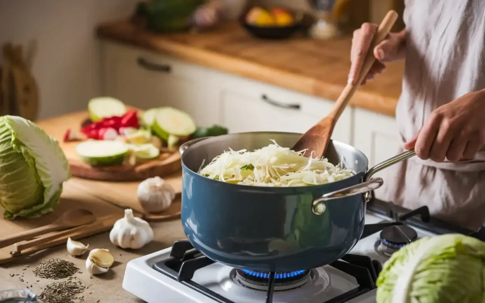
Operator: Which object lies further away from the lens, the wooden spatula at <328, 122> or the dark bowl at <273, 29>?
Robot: the dark bowl
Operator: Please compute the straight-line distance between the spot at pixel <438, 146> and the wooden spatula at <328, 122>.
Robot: 0.17 meters
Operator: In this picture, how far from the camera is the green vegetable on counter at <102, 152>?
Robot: 1.88 meters
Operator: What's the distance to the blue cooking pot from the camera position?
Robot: 1.28 meters
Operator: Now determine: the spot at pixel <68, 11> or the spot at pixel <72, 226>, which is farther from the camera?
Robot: the spot at pixel <68, 11>
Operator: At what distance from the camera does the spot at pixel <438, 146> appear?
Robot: 1.43 meters
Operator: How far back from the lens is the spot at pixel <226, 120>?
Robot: 2.76 meters
